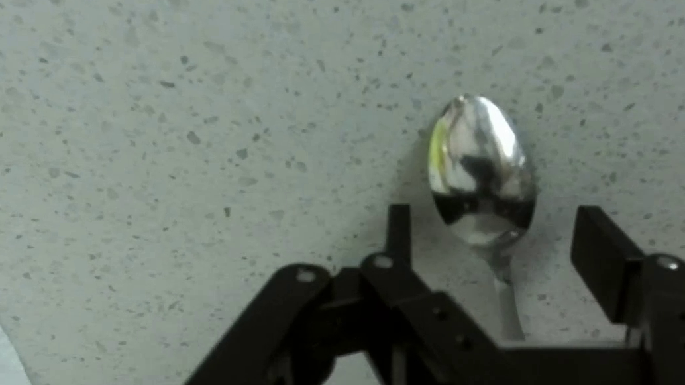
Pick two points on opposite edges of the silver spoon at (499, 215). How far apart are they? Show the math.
Real size ≈ 2.9 cm
Opposite edges: (449, 227), (535, 208)
Size in pixels = √((535 - 449)² + (227 - 208)²) = 88 px
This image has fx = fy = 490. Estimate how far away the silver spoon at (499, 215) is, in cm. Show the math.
Distance = focal length × real size / size in pixels = 490 × 2.9 / 88 = 16.1 cm
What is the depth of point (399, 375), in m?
0.104
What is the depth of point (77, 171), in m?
0.161
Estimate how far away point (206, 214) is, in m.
0.168
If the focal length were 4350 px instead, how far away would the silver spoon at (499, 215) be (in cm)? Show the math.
Distance = focal length × real size / size in pixels = 4350 × 2.9 / 88 = 143.4 cm
